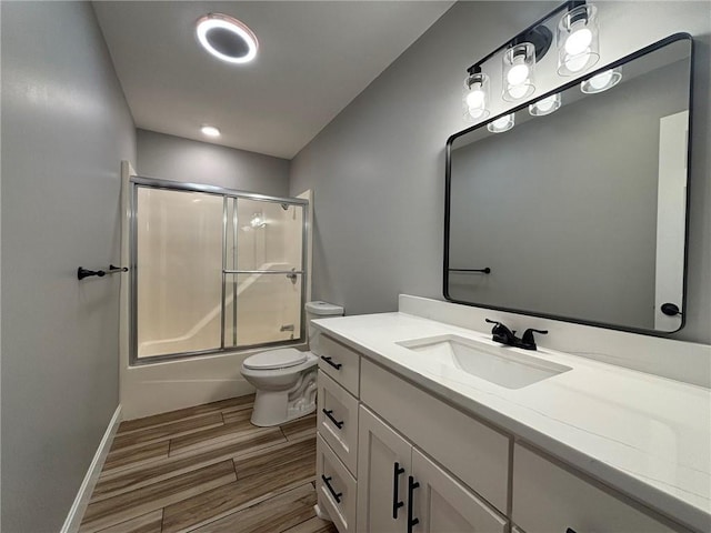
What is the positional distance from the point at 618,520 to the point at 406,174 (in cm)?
150

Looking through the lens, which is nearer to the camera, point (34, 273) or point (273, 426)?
point (34, 273)

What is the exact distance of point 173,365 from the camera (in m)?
2.19

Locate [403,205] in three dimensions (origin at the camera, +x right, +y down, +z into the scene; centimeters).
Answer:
(28, -35, 162)

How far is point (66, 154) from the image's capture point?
1080 millimetres

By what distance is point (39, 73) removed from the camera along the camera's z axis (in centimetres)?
89

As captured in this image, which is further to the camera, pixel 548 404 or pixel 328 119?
pixel 328 119

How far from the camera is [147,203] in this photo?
2.47m

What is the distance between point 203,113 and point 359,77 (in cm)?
138

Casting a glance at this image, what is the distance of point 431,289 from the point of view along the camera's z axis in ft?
4.70

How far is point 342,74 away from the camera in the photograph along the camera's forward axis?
1.82 metres

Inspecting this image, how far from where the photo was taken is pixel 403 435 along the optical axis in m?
0.78

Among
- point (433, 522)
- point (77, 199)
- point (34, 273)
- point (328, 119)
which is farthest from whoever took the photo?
point (328, 119)

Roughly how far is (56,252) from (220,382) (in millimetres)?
1717

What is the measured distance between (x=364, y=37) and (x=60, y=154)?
1.50 m

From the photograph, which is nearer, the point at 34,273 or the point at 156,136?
the point at 34,273

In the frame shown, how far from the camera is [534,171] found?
1.03 meters

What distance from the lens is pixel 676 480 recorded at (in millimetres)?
363

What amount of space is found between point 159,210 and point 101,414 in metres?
1.74

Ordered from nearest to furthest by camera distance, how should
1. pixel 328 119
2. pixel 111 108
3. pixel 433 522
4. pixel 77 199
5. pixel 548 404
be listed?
1. pixel 548 404
2. pixel 433 522
3. pixel 77 199
4. pixel 111 108
5. pixel 328 119

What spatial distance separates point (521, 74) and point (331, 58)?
1153 millimetres

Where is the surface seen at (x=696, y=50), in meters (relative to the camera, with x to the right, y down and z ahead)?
(0.86, -0.54, 0.70)

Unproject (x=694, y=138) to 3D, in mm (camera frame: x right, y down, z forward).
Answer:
(853, -323, 697)
